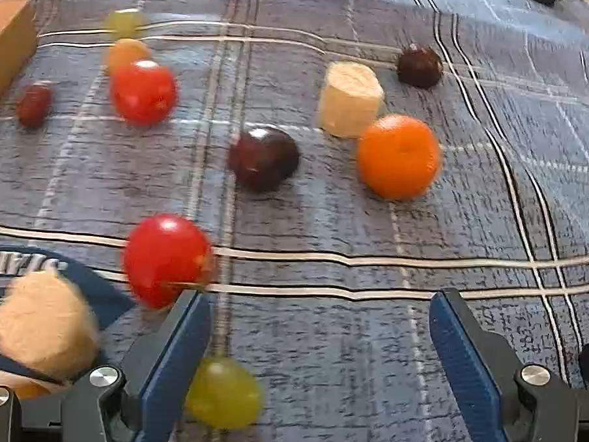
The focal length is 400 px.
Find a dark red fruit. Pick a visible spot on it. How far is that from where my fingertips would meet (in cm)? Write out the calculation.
Where the fingertips would meet: pixel (318, 294), depth ~ 13.1 cm
Dark red fruit: pixel (264, 155), depth ~ 15.9 cm
Ahead = object depth - fingertip depth = 15.9 - 13.1 = 2.8 cm
Right of the fingertips ~ -2.1 cm
Down from the fingertips ~ -4.9 cm
Total distance = sqrt(ahead**2 + right**2 + down**2) = sqrt(2.8**2 + (-2.1)**2 + (-4.9)**2) = 6.0 cm
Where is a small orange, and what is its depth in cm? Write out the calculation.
Location: (398, 149)
Edges: (362, 134), (433, 178)
Size in pixels = sqrt((433 - 362)**2 + (178 - 134)**2) = 84 px
Physical size ~ 3.5 cm
Distance from the camera = focal length * physical size / size in pixels = 400 * 3.5 / 84 = 16.7 cm
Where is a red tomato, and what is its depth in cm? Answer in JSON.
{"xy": [141, 87], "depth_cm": 16.8}
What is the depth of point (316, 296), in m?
0.144
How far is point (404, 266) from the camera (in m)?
0.157
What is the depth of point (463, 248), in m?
0.168
